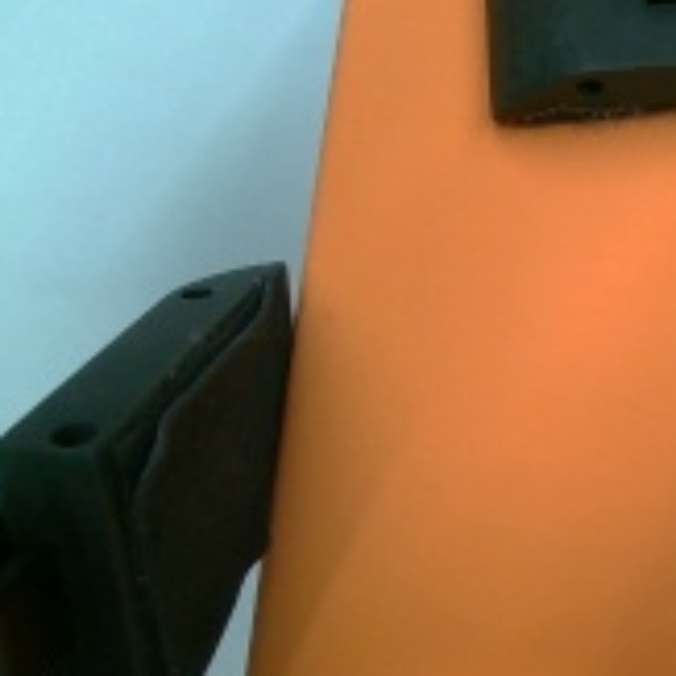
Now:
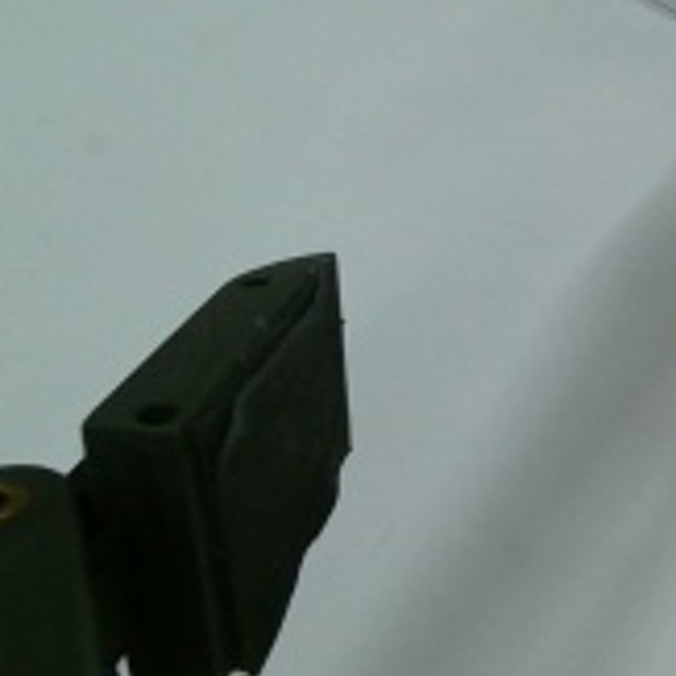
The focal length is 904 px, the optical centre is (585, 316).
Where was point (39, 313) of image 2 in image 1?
out of view
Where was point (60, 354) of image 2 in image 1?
out of view
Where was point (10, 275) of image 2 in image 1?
out of view
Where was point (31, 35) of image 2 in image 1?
out of view
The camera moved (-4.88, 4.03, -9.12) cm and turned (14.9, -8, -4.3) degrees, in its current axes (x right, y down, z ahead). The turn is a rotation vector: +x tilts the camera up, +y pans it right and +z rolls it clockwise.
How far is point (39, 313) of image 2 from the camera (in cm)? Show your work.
Match in image 1: out of view, so can't triangulate
Depth by eye ≈ 25.3 cm
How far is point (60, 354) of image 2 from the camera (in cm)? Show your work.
Match in image 1: out of view, so can't triangulate
Depth by eye ≈ 24.7 cm
